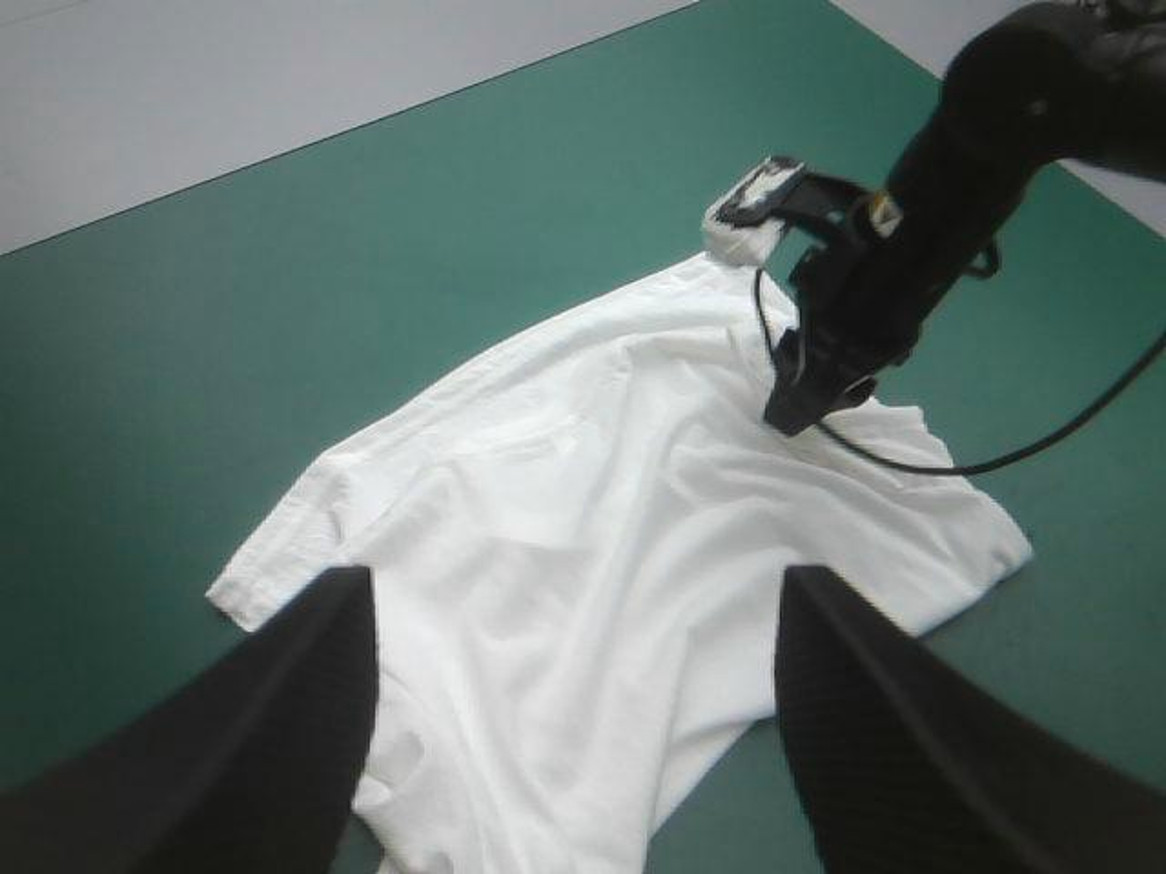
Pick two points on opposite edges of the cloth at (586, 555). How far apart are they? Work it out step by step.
Actual span ≈ 28.7 cm
Opposite edges: (443, 378), (734, 740)
Span in pixels = √((734 − 443)² + (740 − 378)²) = 464 px
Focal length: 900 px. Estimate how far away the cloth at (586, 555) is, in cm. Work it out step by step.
Depth = focal length × actual span / span in pixels = 900 × 28.7 / 464 = 55.7 cm
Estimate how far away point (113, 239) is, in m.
0.653
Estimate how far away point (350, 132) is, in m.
0.743
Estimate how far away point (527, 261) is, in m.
0.678
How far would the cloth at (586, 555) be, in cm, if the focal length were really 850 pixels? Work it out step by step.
Depth = focal length × actual span / span in pixels = 850 × 28.7 / 464 = 52.6 cm
